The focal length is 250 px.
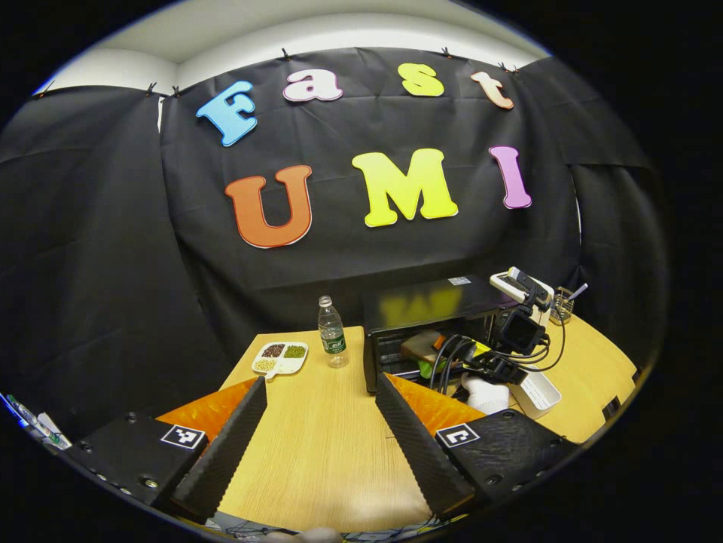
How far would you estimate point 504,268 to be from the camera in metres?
0.830

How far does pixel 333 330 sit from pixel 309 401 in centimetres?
19.9

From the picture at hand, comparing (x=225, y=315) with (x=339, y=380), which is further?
(x=225, y=315)

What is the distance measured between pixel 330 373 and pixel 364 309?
0.712 feet

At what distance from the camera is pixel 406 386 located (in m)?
0.125

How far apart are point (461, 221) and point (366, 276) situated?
1.331ft

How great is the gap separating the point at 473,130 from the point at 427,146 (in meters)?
0.241

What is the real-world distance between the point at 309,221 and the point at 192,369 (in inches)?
28.59

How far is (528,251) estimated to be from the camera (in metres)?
0.822

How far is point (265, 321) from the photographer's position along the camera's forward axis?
80.9cm

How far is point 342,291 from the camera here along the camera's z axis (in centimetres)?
78.1

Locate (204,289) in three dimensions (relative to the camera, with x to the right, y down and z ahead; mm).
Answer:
(-570, 73, 742)

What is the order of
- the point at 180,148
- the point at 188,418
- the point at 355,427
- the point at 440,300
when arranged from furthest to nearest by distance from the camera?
1. the point at 180,148
2. the point at 440,300
3. the point at 355,427
4. the point at 188,418

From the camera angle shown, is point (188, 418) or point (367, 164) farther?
point (367, 164)

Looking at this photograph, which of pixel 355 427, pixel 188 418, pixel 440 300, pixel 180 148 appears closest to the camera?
pixel 188 418

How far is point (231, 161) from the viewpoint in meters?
0.656

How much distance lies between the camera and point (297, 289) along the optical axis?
0.768m

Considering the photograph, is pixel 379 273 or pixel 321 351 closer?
pixel 321 351

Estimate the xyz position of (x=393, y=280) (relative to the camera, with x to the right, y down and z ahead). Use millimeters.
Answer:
(106, 32, 785)

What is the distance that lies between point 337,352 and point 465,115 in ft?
3.439

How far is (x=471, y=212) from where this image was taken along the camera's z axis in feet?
2.567

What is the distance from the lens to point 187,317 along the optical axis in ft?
2.139

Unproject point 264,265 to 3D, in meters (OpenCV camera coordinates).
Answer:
(-0.319, -0.022, 0.749)
